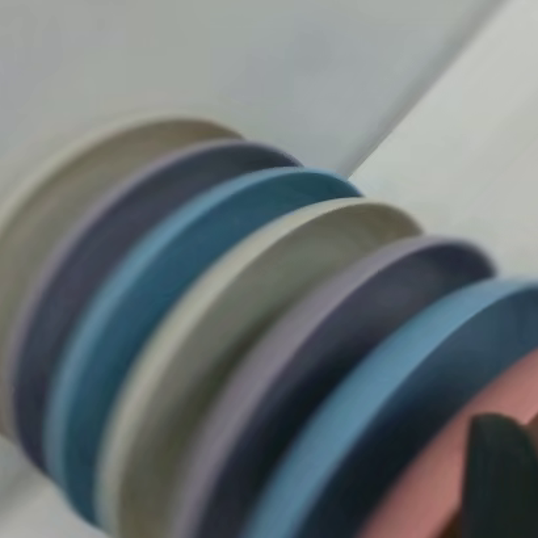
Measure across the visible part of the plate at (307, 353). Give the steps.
Actual size ≈ 14.7 cm
Opposite edges: (176, 536), (436, 237)
Apparent size = √((436 − 176)² + (536 − 237)²) = 396 px
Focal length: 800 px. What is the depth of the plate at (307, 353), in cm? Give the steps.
Distance = focal length × actual size ÷ apparent size = 800 × 14.7 ÷ 396 = 29.7 cm
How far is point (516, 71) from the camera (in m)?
0.554
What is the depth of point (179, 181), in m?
0.345
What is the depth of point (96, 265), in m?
0.336
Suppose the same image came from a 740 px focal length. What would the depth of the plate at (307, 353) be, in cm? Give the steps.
Distance = focal length × actual size ÷ apparent size = 740 × 14.7 ÷ 396 = 27.5 cm
